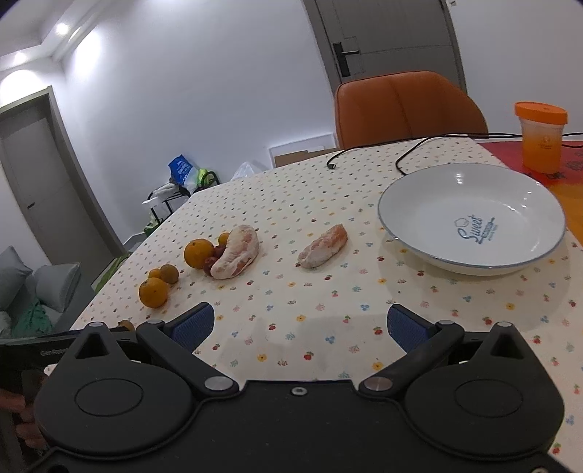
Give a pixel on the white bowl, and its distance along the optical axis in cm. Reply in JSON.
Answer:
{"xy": [517, 203], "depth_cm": 23.8}

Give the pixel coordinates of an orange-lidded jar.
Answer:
(539,136)

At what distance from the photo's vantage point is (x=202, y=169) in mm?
1875

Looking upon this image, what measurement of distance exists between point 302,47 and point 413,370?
1.790 meters

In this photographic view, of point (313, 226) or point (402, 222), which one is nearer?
point (402, 222)

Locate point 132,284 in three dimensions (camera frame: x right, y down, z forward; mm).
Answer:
(-266, 69, 371)

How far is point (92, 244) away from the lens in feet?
7.155

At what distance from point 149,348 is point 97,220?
114.86 inches

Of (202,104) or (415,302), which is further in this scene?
(202,104)

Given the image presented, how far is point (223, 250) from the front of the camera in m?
0.335

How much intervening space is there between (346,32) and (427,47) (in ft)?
1.638

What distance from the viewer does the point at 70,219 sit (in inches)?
76.57

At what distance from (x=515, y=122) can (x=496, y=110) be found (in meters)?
0.194

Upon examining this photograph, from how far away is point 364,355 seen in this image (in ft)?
0.590

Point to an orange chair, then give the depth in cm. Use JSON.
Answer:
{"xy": [407, 107], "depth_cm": 66.1}

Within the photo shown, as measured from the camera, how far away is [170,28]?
4.375 ft

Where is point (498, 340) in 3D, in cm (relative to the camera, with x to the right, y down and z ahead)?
(6.4, 3.2, 6.6)

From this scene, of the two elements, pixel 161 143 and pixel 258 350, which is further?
pixel 161 143

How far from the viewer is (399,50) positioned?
1265 millimetres

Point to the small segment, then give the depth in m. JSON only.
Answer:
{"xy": [323, 245], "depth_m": 0.276}

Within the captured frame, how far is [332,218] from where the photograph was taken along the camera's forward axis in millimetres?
352
